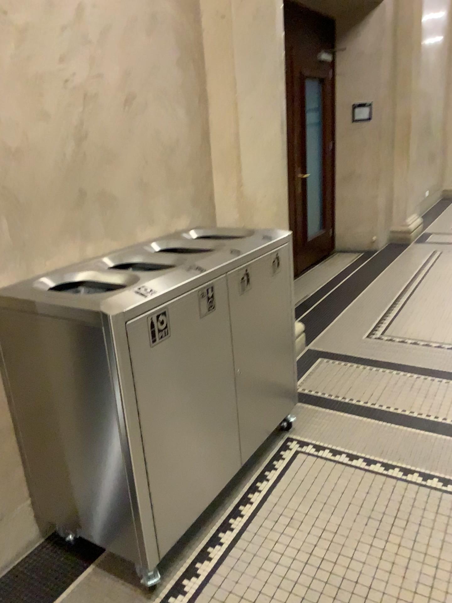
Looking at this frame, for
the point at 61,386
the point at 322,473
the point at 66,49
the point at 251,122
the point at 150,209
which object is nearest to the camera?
the point at 61,386

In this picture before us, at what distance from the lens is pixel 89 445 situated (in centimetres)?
158

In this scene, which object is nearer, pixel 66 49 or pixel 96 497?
pixel 96 497

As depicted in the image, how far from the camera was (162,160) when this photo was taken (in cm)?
237

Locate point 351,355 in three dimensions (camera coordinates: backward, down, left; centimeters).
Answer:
(-328, 37, -81)

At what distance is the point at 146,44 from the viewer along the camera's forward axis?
2195 millimetres

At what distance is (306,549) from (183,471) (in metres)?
0.54

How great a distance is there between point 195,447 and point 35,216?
1.00 meters

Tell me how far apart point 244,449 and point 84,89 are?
5.23 ft

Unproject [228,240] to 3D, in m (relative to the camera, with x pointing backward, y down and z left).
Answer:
(-2.31, -0.27, -0.01)

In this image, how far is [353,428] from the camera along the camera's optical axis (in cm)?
248

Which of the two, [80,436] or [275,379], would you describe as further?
[275,379]

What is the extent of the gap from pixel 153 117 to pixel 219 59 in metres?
0.55

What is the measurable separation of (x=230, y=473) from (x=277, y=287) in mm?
818

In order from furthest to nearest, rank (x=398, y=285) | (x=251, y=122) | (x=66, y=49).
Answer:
(x=398, y=285) → (x=251, y=122) → (x=66, y=49)

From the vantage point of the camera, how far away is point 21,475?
185 centimetres

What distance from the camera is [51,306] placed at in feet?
4.81

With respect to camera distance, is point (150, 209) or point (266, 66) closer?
point (150, 209)

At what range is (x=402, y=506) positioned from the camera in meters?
1.96

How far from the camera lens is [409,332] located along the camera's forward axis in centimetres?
356

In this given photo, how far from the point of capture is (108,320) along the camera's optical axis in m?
1.38

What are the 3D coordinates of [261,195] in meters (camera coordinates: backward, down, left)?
(-2.91, -0.61, -0.20)

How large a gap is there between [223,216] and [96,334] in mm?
1460
